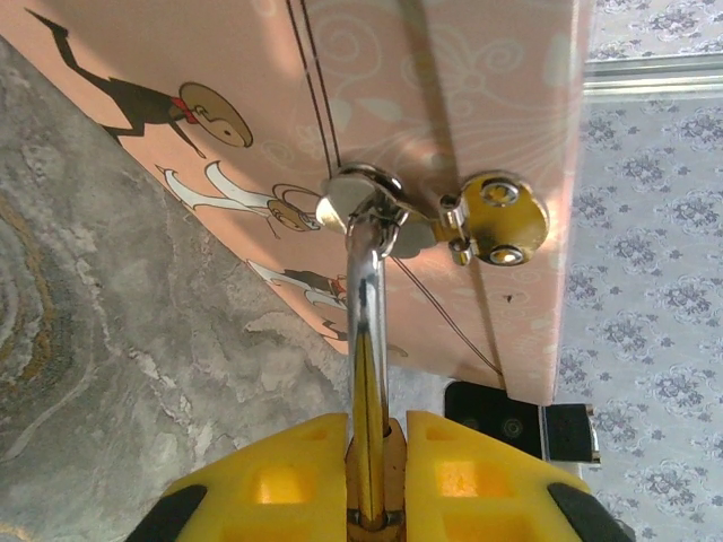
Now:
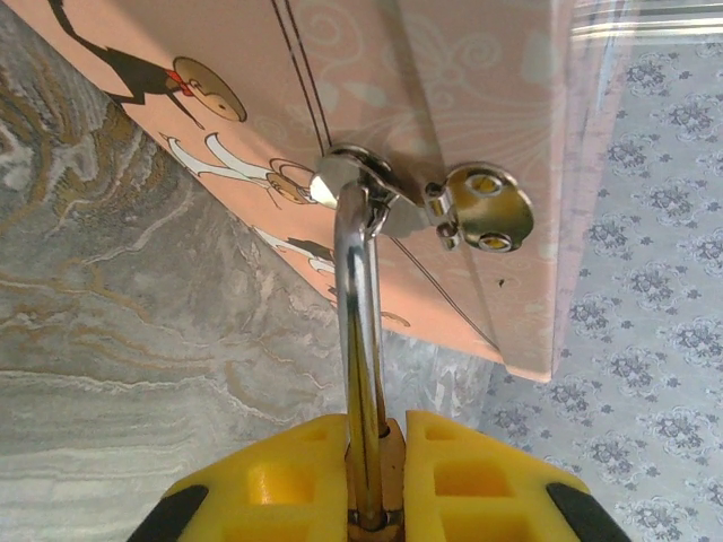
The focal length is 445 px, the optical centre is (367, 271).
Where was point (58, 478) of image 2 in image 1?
out of view
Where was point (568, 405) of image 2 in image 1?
hidden
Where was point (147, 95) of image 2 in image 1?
moved
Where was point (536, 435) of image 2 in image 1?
hidden
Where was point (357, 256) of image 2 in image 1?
moved
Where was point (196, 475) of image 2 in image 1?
on the gripper
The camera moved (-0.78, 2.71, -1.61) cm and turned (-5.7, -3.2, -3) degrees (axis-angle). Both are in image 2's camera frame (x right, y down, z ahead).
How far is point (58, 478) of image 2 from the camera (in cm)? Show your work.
In image 1: out of view, so can't triangulate
Estimated depth ~ 9.7 cm
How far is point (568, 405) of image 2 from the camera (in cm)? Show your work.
In image 1: hidden, so can't triangulate
Estimated depth ~ 60.2 cm
